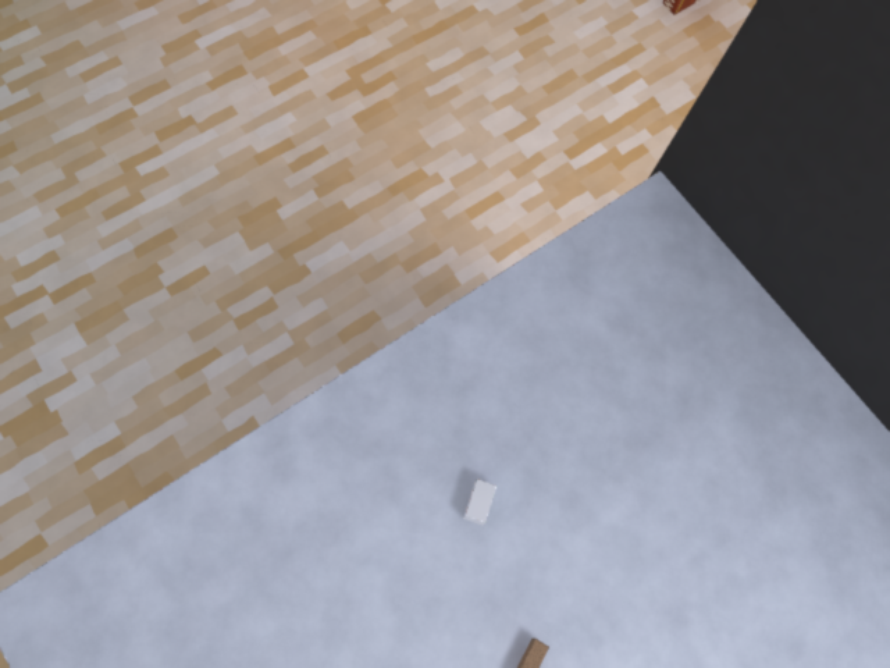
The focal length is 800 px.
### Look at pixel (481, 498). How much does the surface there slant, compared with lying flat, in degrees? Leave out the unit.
0

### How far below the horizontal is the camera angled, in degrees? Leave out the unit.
69

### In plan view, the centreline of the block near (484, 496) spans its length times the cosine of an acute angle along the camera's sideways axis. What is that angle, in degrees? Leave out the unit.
72

